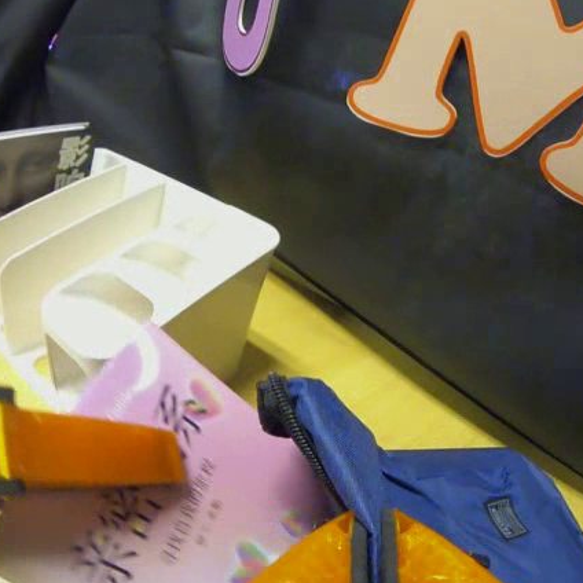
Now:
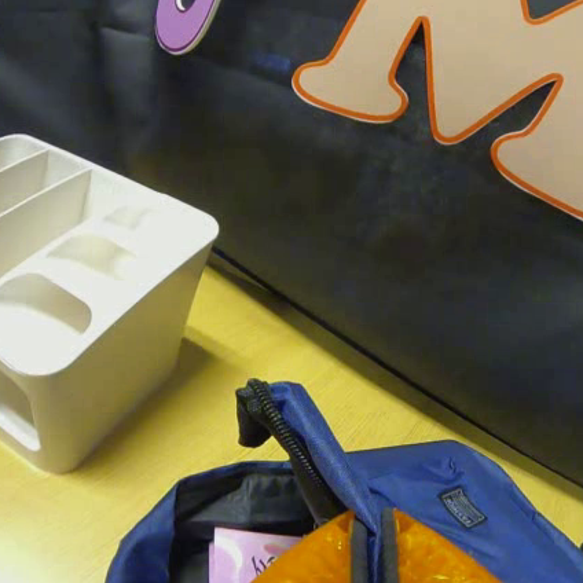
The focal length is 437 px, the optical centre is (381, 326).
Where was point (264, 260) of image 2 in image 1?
[332, 273]
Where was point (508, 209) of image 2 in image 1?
[561, 221]
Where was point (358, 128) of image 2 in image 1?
[412, 143]
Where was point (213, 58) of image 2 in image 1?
[277, 79]
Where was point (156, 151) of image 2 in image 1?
[232, 168]
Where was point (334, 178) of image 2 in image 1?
[395, 191]
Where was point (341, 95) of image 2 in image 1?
[394, 111]
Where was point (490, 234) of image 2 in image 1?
[545, 245]
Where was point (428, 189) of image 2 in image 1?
[482, 201]
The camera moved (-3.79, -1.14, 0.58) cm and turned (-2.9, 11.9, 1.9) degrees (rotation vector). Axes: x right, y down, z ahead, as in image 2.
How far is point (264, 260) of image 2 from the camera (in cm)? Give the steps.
Same point in image 1: (332, 273)
Lens distortion: too large to triangulate
Depth by eye ≈ 57.6 cm
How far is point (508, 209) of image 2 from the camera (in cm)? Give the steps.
Same point in image 1: (561, 221)
Lens distortion: too large to triangulate
Depth by eye ≈ 41.6 cm
